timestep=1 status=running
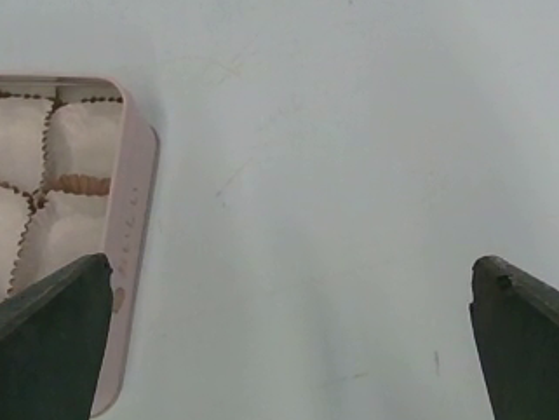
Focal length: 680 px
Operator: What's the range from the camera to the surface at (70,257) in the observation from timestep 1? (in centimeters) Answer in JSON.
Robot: {"value_cm": 38.0}
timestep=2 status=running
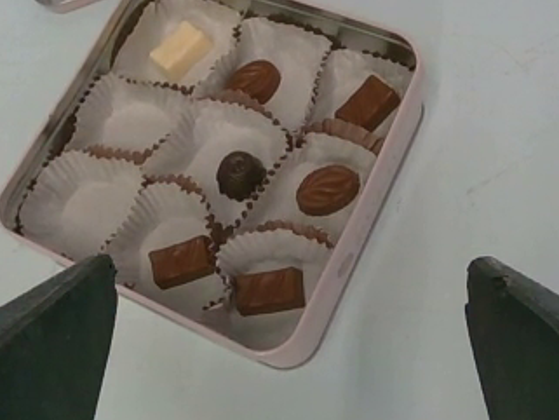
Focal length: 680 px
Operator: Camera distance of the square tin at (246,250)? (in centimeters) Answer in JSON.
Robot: {"value_cm": 35.7}
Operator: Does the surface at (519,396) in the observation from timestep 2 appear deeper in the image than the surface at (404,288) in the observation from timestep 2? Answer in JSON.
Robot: {"value": false}
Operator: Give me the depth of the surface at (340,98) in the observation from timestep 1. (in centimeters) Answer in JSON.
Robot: {"value_cm": 42.0}
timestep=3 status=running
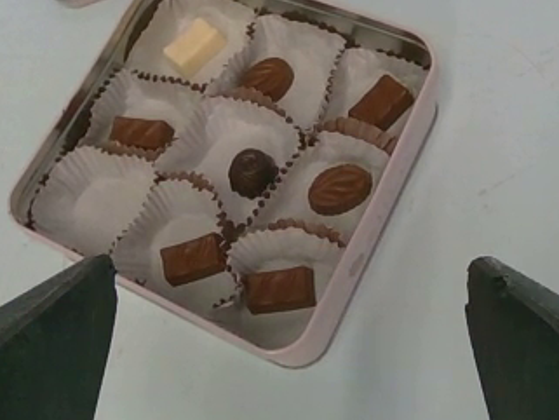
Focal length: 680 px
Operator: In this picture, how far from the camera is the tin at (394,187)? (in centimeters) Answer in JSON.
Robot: {"value_cm": 35.4}
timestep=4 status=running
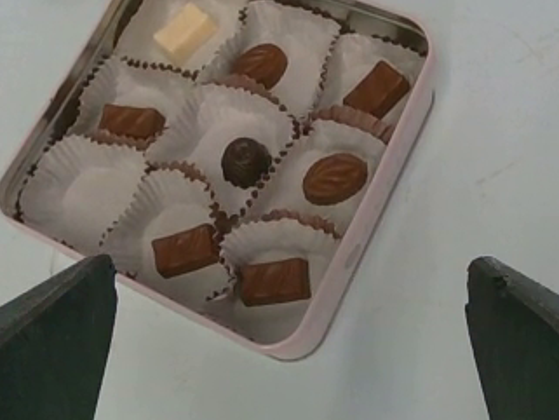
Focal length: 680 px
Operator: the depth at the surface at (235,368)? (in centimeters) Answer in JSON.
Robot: {"value_cm": 35.6}
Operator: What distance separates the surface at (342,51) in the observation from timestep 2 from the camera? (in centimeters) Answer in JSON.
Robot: {"value_cm": 38.5}
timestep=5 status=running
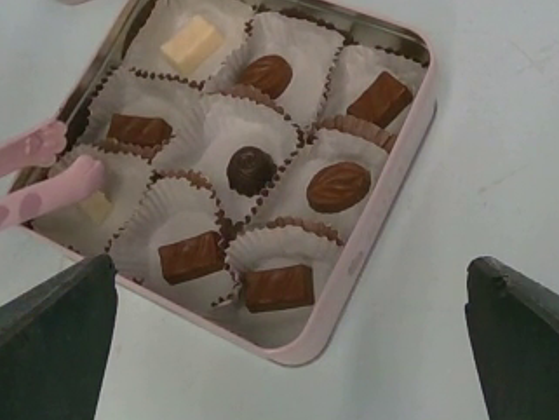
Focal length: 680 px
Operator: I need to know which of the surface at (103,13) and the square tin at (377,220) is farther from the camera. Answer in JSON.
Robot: {"value": "surface at (103,13)"}
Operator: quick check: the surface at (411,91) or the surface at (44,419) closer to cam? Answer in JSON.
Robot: {"value": "surface at (44,419)"}
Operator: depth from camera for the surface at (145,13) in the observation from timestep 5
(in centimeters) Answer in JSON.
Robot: {"value_cm": 40.3}
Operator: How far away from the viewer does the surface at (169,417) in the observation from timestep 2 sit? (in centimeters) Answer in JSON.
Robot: {"value_cm": 36.2}
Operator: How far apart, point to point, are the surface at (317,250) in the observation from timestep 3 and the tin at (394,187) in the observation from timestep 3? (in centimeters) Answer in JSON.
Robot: {"value_cm": 5.2}
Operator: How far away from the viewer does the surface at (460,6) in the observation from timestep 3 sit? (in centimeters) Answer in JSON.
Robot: {"value_cm": 40.8}
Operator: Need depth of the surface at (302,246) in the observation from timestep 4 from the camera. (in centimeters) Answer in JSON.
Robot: {"value_cm": 34.9}
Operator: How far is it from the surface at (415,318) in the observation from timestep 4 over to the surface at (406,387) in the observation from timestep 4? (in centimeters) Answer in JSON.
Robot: {"value_cm": 3.5}
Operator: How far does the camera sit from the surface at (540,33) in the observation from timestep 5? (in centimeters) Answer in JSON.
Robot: {"value_cm": 38.9}
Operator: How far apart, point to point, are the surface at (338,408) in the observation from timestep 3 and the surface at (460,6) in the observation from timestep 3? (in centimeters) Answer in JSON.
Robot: {"value_cm": 24.6}
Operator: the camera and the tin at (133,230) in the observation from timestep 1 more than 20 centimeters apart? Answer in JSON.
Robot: {"value": true}
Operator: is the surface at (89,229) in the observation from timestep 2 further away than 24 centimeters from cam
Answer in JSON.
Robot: {"value": true}
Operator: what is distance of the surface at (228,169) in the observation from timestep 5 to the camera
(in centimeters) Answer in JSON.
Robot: {"value_cm": 38.3}
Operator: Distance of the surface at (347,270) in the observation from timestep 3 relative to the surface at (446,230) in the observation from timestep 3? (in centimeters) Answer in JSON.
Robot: {"value_cm": 6.7}
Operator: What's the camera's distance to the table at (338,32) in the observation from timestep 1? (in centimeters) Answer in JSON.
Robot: {"value_cm": 43.7}
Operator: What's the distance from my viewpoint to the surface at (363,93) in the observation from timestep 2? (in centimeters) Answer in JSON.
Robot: {"value_cm": 37.3}
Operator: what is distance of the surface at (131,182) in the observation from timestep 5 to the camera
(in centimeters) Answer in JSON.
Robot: {"value_cm": 39.0}
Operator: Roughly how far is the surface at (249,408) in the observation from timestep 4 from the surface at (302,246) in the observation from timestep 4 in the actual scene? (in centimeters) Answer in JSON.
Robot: {"value_cm": 8.6}
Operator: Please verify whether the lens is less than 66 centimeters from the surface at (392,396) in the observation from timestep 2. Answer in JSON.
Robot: {"value": true}
